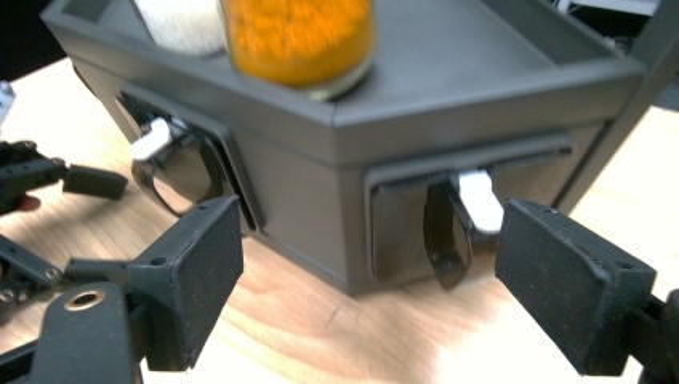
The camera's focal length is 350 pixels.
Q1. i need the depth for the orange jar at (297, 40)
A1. As far as I can tell, the orange jar at (297, 40) is 132mm from the camera.

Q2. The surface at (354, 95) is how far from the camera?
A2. In this image, the depth of the surface at (354, 95) is roughly 156mm.

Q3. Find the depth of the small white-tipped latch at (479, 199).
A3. The small white-tipped latch at (479, 199) appears at a camera distance of 114mm.

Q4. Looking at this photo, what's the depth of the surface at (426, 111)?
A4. As far as I can tell, the surface at (426, 111) is 106mm from the camera.

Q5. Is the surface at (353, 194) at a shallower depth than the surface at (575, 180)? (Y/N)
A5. Y

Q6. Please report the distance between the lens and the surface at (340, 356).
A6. The depth of the surface at (340, 356) is 181mm.

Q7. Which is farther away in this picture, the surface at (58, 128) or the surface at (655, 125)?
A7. Comparing how far the surface at (58, 128) and the surface at (655, 125) are from the camera, the farther is the surface at (58, 128).

